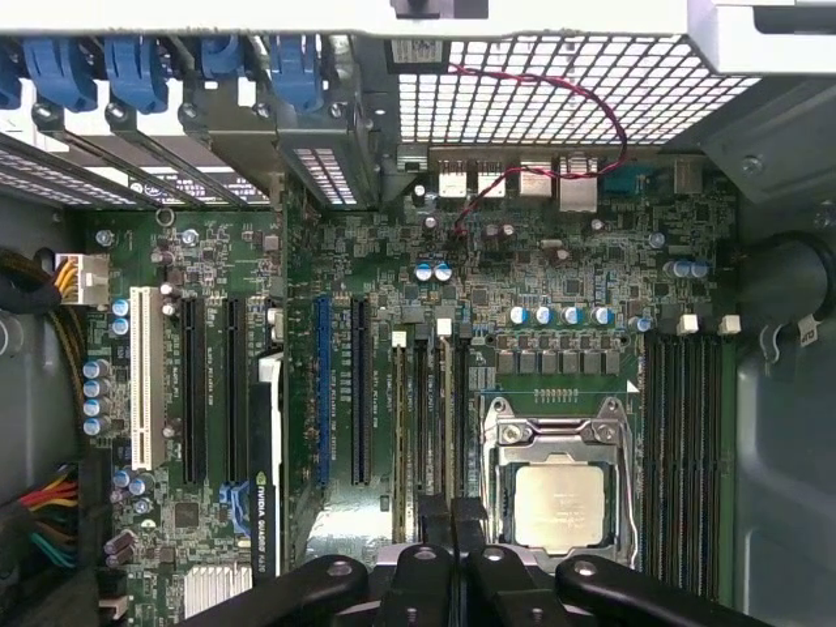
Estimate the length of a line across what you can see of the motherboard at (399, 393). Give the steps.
True span ≈ 31.4 cm
Opposite edges: (85, 408), (731, 378)
Span in the image = √((731 - 85)² + (408 - 378)²) = 647 px
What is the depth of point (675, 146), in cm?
21.9
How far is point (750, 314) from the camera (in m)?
0.249
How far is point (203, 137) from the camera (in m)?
0.149
